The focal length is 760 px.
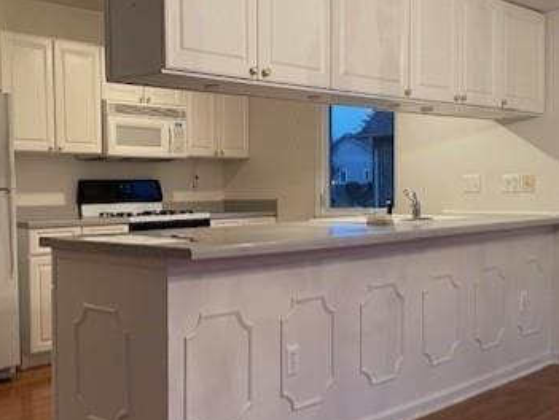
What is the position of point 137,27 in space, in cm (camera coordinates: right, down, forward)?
(-51, -66, 277)

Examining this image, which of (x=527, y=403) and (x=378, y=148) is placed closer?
(x=527, y=403)

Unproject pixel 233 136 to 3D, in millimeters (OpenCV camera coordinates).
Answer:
(-375, -594, 6165)

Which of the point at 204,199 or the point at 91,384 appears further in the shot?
the point at 204,199

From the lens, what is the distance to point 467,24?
4114 mm

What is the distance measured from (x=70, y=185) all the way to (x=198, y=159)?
1.25m

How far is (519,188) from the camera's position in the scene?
473 centimetres

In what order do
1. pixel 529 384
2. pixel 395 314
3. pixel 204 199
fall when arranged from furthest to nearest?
pixel 204 199 → pixel 529 384 → pixel 395 314

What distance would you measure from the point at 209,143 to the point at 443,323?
2804mm

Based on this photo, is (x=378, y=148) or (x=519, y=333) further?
(x=378, y=148)

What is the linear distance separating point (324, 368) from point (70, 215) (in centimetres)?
289

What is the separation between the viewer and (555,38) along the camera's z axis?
4.68 metres

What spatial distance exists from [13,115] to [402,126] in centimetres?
245

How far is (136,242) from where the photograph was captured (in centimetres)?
261

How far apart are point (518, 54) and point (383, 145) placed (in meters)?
1.21

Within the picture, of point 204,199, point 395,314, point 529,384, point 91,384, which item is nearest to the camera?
point 91,384

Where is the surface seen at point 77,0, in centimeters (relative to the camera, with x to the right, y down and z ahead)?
(-140, -145, 529)

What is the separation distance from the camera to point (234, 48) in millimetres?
2894

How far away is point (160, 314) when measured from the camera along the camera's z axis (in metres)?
2.49

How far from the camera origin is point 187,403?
2535 millimetres

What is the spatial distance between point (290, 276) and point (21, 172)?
2.85m

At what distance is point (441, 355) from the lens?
374cm

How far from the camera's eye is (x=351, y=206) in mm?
5735
